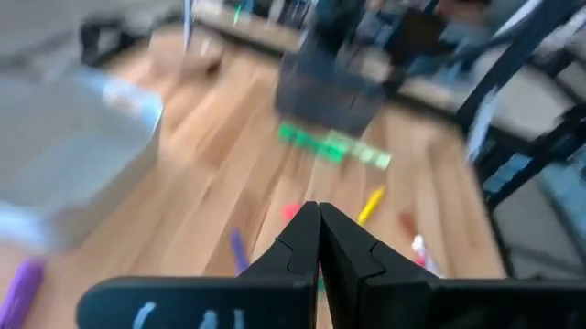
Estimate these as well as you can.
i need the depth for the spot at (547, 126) 73.3 cm.
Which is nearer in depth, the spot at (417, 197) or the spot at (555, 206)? The spot at (417, 197).
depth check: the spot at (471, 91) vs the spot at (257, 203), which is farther The spot at (471, 91).
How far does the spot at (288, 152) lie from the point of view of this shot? 49.5 cm.
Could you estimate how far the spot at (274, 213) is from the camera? 40.1 cm.
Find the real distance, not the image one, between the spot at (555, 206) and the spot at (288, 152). 261.8 cm.
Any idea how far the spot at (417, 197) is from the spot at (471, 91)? 34.1 cm.
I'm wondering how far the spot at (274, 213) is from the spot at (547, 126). 75.5 cm.
